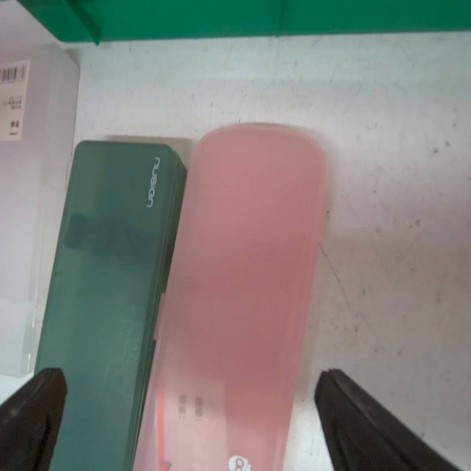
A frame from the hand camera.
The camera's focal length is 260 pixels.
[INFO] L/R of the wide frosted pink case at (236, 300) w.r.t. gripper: right
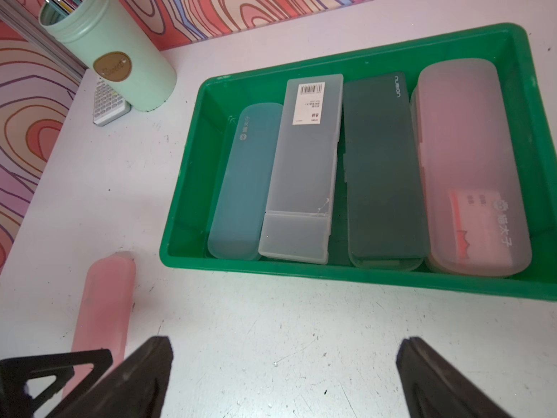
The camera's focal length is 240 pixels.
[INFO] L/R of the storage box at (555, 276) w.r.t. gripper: right
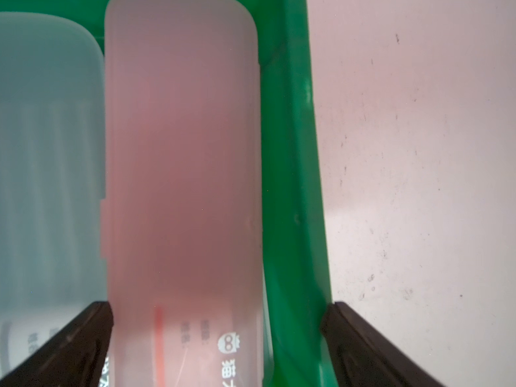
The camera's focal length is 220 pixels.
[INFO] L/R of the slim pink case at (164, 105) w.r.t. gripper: left
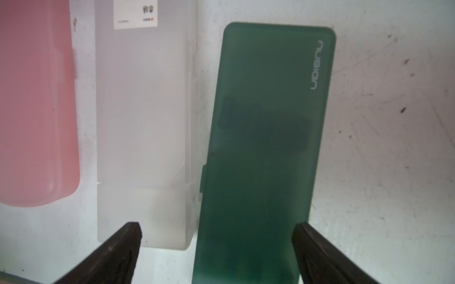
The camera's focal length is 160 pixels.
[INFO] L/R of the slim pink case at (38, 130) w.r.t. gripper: left
